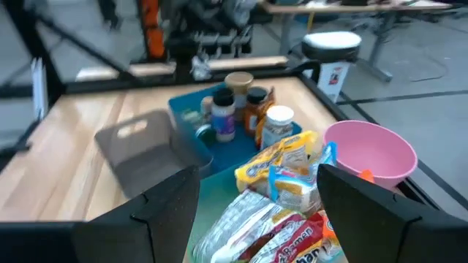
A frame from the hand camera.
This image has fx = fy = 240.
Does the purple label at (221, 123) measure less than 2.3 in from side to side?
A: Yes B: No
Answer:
A
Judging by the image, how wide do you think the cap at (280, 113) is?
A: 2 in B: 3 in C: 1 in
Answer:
A
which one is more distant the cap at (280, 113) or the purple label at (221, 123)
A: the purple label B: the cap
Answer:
A
